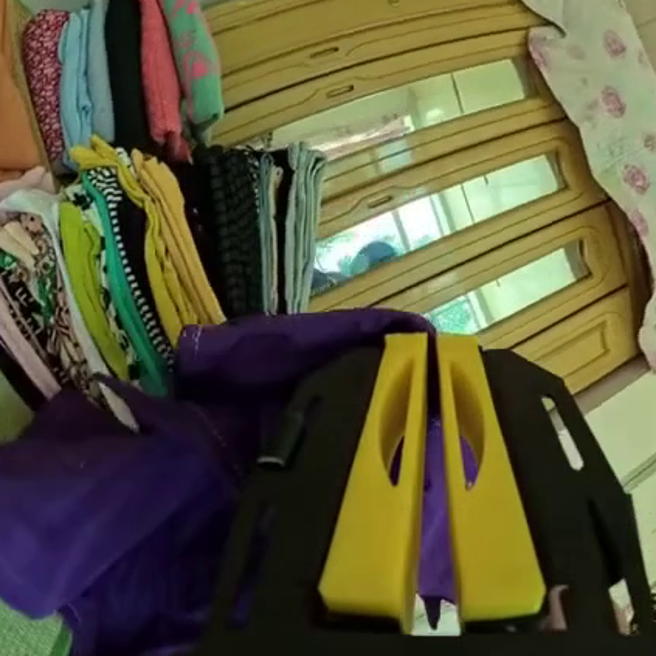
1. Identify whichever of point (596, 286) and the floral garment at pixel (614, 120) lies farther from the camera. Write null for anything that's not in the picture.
point (596, 286)
